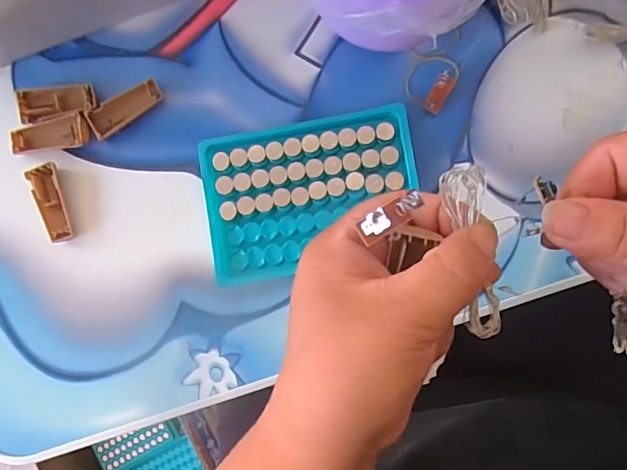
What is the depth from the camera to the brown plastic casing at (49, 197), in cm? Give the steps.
Edges: (37, 165), (62, 241)
True size across the line of sight ≈ 5.2 cm
Size in pixels = √((62 - 37)² + (241 - 165)²) = 80 px
Focal length ≈ 500 px
Depth = focal length · true size / size in pixels = 500 · 5.2 / 80 = 32.5 cm
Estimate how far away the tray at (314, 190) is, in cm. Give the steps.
Edges: (206, 215), (416, 175)
True size across the line of sight ≈ 13.4 cm
Size in pixels = √((416 - 206)² + (215 - 175)²) = 214 px
Depth = focal length · true size / size in pixels = 500 · 13.4 / 214 = 31.3 cm
